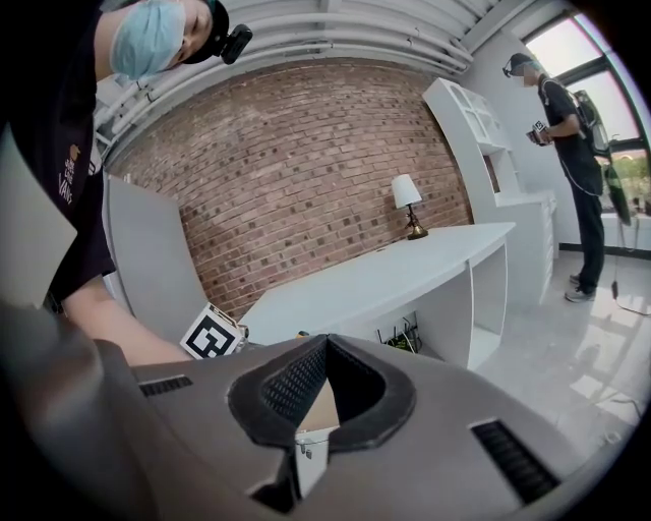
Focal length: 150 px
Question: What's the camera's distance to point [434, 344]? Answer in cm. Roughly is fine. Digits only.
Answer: 82

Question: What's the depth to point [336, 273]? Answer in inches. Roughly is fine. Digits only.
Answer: 31

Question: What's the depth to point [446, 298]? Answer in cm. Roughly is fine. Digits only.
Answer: 64

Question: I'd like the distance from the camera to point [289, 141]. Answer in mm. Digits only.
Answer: 867

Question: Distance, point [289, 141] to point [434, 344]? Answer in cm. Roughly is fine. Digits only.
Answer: 165

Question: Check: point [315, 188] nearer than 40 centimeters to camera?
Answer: no

